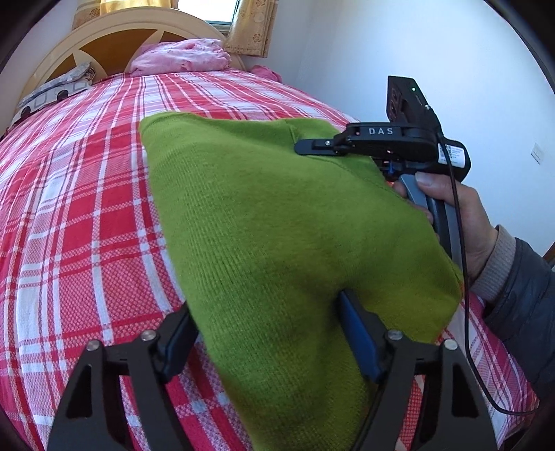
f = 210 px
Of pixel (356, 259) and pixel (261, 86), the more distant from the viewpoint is pixel (261, 86).
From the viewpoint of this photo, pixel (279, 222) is 4.2 inches away.
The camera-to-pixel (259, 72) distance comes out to 47.4 inches.
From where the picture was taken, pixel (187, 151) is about 4.7 inches away.
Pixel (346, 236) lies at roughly 5.0 inches from the camera.
